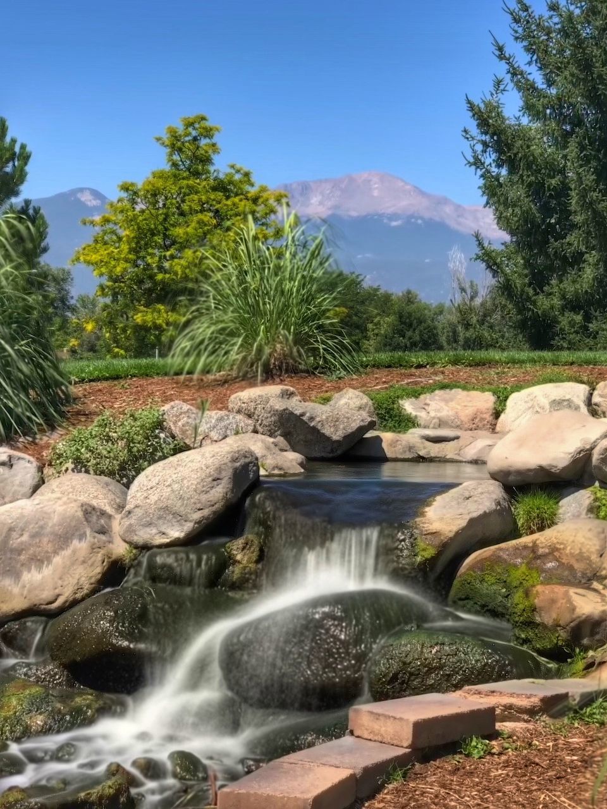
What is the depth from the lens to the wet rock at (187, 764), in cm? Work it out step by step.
Edges: (170, 766), (207, 766)
True span parallel to the image plane ≈ 20.7 cm
Span in the image = 207 - 170 = 37 px
Focal length ≈ 930 px
Depth = focal length × true span / span in the image = 930 × 20.7 / 37 = 520.3 cm
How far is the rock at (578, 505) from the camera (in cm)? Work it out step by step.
Edges: (558, 505), (593, 505)
True span parallel to the image plane ≈ 25.8 cm
Span in the image = 593 - 558 = 35 px
Depth = focal length × true span / span in the image = 930 × 25.8 / 35 = 685.5 cm
